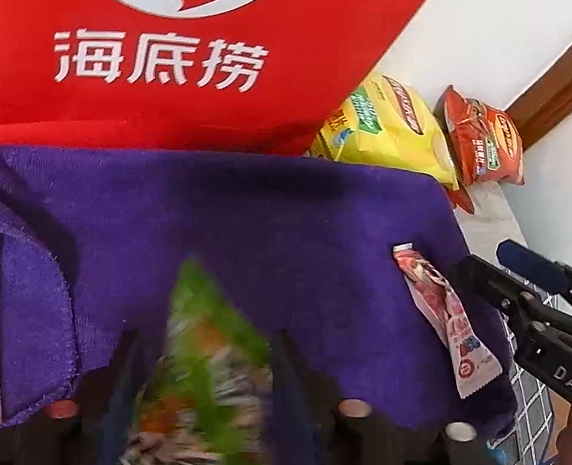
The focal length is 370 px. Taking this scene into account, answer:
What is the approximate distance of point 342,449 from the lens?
0.228 feet

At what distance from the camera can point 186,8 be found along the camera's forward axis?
12.3cm

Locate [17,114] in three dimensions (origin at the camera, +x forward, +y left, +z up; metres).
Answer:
(0.130, 0.120, 0.057)

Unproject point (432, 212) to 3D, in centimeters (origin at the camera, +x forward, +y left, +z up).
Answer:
(29.1, -12.4, 1.7)

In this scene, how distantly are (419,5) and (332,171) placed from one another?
0.122 meters

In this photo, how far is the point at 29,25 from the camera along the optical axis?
0.097 m

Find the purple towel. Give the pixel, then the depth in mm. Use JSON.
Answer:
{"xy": [214, 219], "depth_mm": 210}

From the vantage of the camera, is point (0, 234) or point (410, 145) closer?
point (0, 234)

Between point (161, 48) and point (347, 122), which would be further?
point (347, 122)

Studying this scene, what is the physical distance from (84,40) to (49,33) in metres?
0.015

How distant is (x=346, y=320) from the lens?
22.4cm

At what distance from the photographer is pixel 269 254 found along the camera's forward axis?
0.219 m

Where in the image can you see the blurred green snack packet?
(202, 422)

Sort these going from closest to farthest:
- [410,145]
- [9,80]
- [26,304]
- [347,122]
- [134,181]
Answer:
[9,80] → [26,304] → [134,181] → [347,122] → [410,145]

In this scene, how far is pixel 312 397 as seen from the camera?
0.276ft

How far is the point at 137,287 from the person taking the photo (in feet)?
0.564

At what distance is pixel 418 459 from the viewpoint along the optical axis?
6.7 cm

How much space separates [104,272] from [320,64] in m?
0.151

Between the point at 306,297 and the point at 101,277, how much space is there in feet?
0.384
